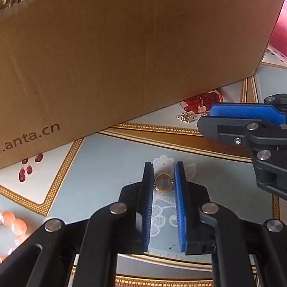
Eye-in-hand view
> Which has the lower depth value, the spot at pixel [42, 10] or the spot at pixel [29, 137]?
The spot at pixel [42, 10]
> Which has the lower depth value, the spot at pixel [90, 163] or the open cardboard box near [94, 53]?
The open cardboard box near [94, 53]
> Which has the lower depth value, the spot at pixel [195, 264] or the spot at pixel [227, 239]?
The spot at pixel [227, 239]
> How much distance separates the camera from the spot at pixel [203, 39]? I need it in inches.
5.0 in
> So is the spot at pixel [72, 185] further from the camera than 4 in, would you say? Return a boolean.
True
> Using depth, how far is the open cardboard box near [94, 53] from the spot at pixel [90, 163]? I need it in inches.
2.8 in
